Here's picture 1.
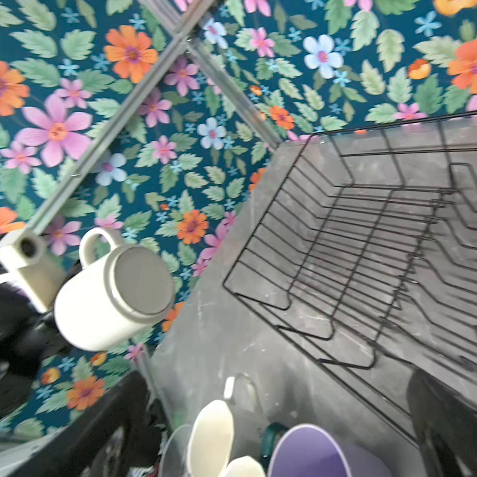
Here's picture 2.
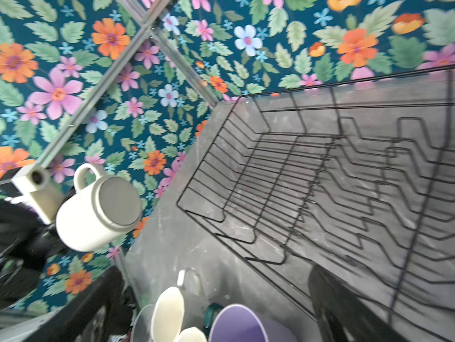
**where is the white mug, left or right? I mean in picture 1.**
left

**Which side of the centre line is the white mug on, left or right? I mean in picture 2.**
left

